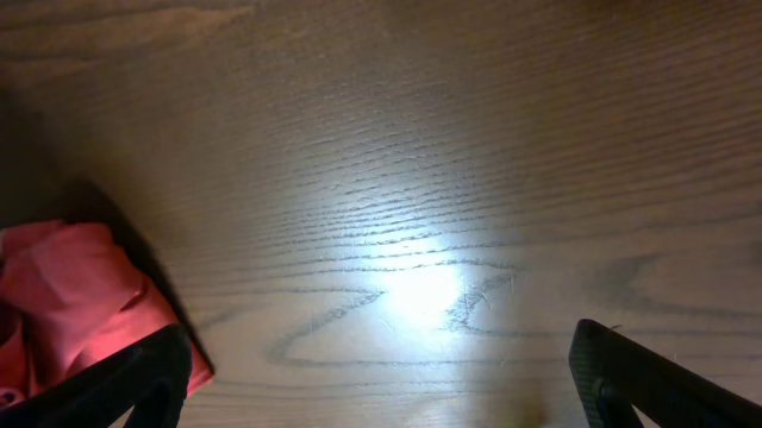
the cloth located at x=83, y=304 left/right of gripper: left
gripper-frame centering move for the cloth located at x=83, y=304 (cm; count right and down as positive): -19.2, 8.7
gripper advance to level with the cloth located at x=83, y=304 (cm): 12.8
